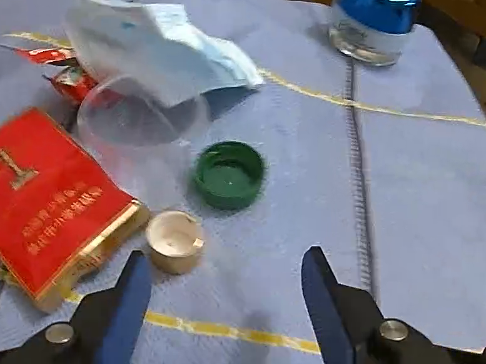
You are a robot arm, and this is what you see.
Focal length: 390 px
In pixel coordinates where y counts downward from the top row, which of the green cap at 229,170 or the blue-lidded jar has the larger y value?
the green cap
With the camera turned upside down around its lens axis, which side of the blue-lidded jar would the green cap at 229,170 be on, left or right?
right
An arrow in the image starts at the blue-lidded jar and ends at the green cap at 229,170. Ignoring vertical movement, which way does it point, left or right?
left
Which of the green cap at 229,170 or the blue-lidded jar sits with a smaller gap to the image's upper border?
the blue-lidded jar
